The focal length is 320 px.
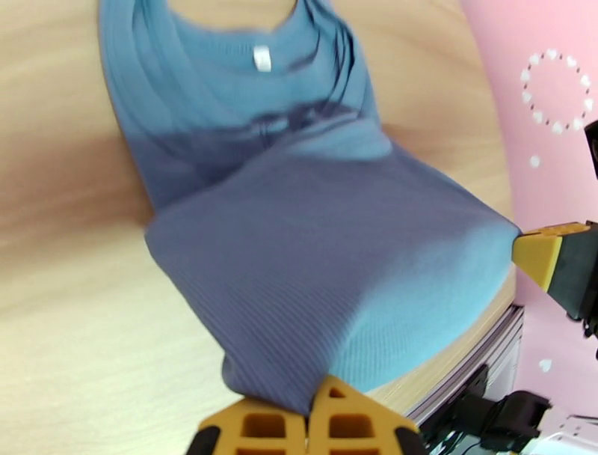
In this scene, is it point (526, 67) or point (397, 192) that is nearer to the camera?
point (397, 192)

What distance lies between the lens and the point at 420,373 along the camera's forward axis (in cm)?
31.9

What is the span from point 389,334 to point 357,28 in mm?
290

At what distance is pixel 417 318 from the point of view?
0.386 feet

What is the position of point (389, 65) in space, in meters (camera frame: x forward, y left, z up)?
(0.285, -0.091, 0.176)

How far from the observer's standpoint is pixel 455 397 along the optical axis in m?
0.369

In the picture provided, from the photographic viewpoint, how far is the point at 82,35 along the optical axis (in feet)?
0.436

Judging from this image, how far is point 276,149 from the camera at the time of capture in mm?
195

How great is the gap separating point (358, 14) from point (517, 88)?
0.418m

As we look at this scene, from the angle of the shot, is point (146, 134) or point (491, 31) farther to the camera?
point (491, 31)

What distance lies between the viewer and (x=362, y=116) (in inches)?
9.95

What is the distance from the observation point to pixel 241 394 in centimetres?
7.3

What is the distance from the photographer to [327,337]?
0.278 ft

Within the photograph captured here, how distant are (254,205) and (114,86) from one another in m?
0.123

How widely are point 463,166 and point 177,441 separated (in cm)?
42.4

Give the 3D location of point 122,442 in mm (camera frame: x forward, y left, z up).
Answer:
(150, 127, -146)

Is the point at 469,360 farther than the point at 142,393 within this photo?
Yes

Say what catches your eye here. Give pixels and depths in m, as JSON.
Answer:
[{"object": "small white label", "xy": [261, 58], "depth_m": 0.207}]
